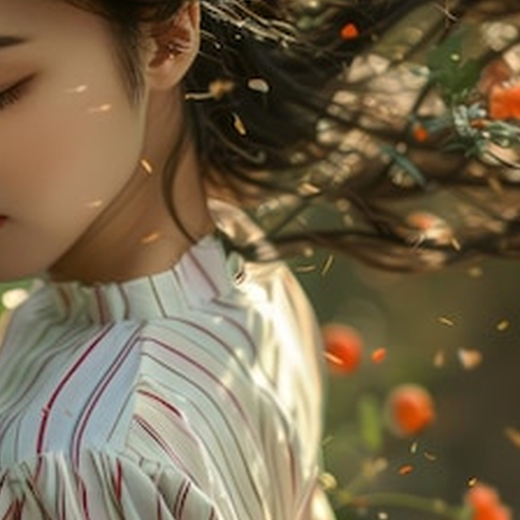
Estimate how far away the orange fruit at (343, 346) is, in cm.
127.3
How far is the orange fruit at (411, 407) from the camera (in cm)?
134.3
